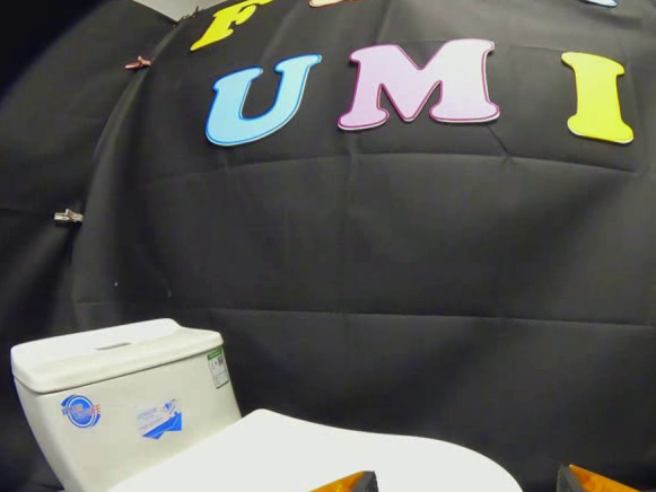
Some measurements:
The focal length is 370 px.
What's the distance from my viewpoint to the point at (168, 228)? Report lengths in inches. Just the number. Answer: 38.5
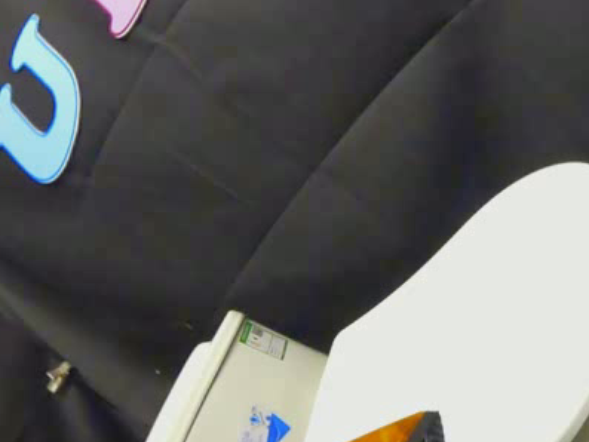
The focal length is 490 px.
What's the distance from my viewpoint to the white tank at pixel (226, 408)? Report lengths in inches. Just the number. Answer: 18.4
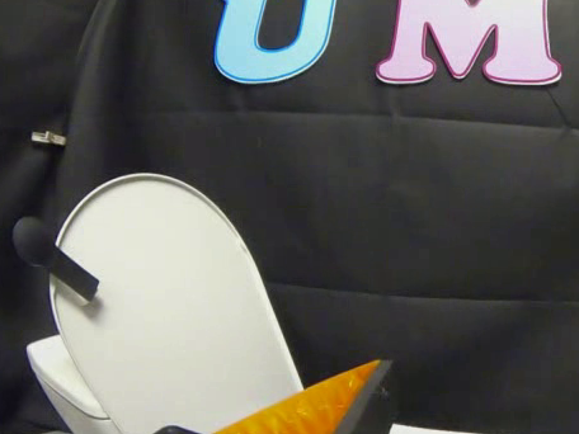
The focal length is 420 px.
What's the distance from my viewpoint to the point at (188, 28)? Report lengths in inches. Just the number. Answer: 37.9
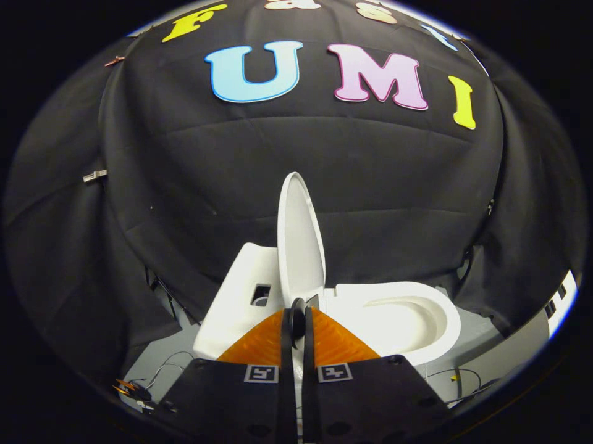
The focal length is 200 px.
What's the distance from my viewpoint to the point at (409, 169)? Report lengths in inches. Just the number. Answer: 26.5
